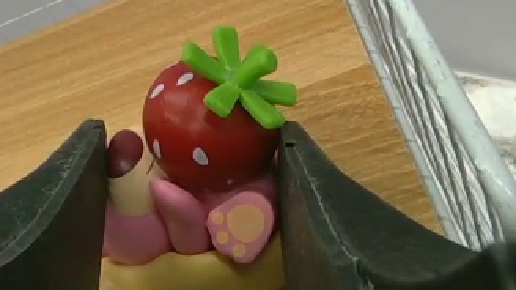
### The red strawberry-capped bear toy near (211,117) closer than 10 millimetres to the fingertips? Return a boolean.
false

